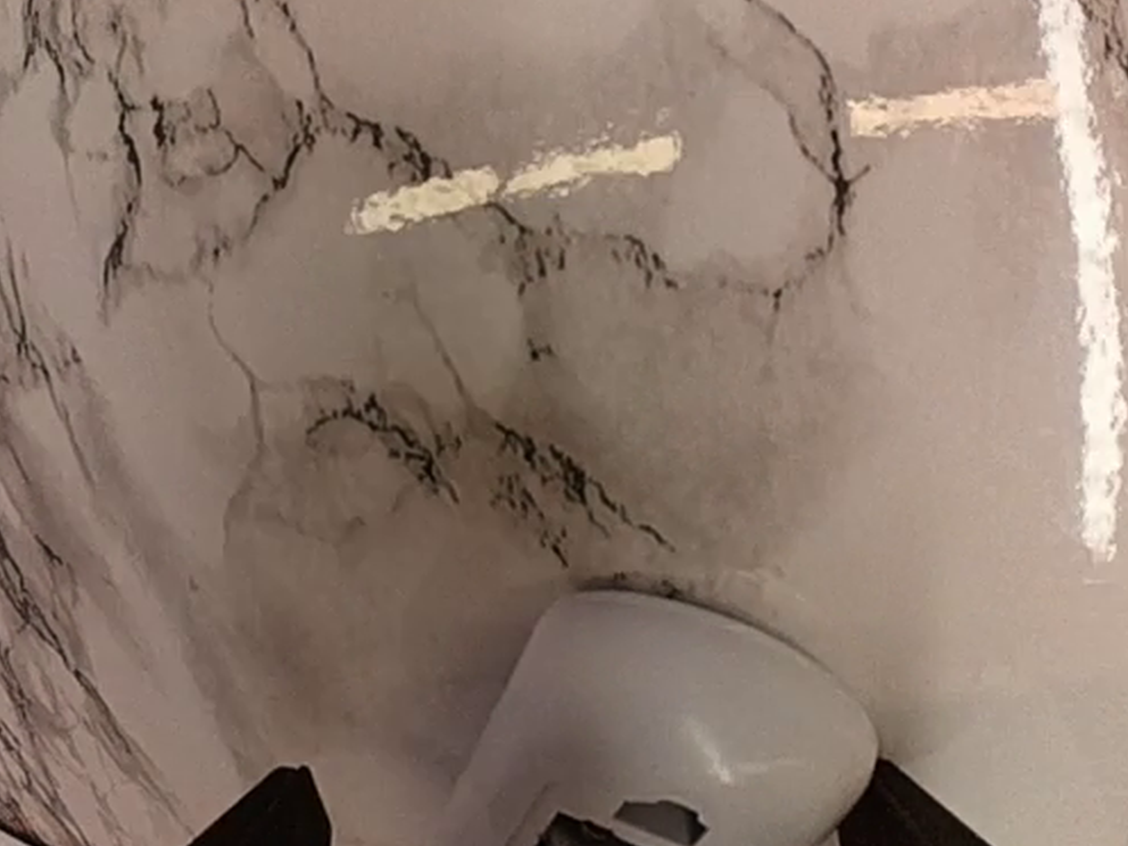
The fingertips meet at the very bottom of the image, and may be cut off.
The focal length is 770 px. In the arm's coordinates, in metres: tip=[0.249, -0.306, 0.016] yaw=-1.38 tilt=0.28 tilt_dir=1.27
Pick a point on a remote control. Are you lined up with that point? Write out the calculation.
Remote control: pixel (678, 731)
Where the gripper would land: (581, 813)
Gap right in the image ≈ 0.012 m
Gap up in the image ≈ 0.021 m
Image right, in the arm's axes = (cos(yaw), sin(yaw)) = (cos(-1.38), sin(-1.38)) = (0.190, -0.982)
Image up, in the arm's axes = (-sin(yaw), cos(yaw)) = (0.982, 0.190)
Move = gap right × image right + gap up × image up = 0.012 × (0.190, -0.982) + 0.021 × (0.982, 0.190) = (0.023, -0.008) m
New position = tip + move = (0.249, -0.306) + (0.023, -0.008) = (0.272, -0.314) m
Length of the move = √(0.023² + (-0.008)²) = 0.024 m
Lined up (within 0.02 m)? 0.024 ≥ 0.02, so no
